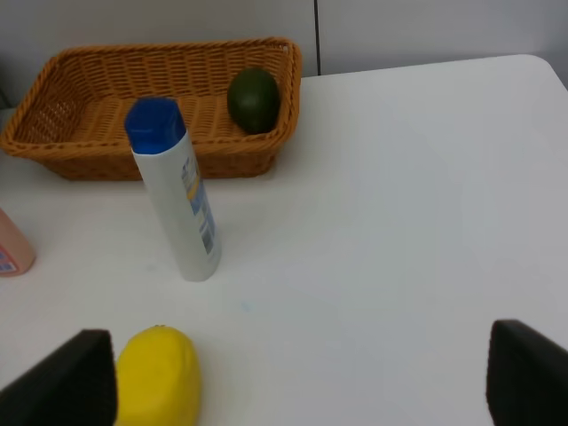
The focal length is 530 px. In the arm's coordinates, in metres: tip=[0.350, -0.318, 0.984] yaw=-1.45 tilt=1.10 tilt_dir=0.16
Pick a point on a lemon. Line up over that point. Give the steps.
Lemon: pixel (157, 383)
Going straight down, the gripper lands: below the picture
Gap right in the picture ~ -0.105 m
Gap up in the picture ~ 0.092 m
Picture right, in the arm's axes = (cos(yaw), sin(yaw)) = (cos(-1.45), sin(-1.45)) = (0.121, -0.993)
Picture up, in the arm's axes = (-sin(yaw), cos(yaw)) = (0.993, 0.121)
Move = gap right * picture right + gap up * picture up = -0.105 * (0.121, -0.993) + 0.092 * (0.993, 0.121) = (0.079, 0.115) m
New position = tip + move = (0.350, -0.318) + (0.079, 0.115) = (0.429, -0.203) m
Distance to move = sqrt(0.079**2 + 0.115**2) = 0.140 m
Already lined up (within 0.02 m)? 0.140 >= 0.02, so no
